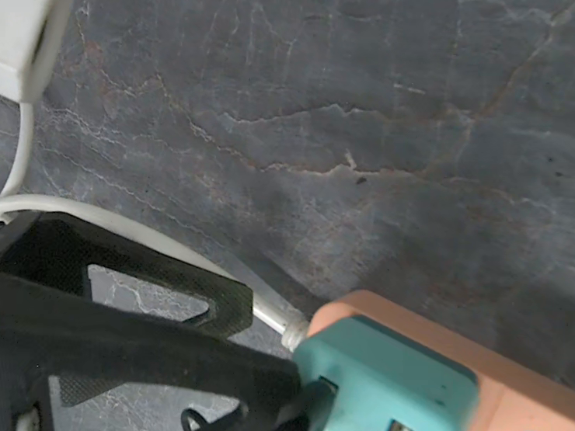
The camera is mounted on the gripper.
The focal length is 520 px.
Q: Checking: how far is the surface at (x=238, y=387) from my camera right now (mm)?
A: Roughly 119 mm
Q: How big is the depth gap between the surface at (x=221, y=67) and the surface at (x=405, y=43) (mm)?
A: Roughly 30 mm
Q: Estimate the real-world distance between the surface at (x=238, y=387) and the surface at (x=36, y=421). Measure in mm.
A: Roughly 44 mm
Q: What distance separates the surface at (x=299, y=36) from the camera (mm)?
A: Roughly 216 mm
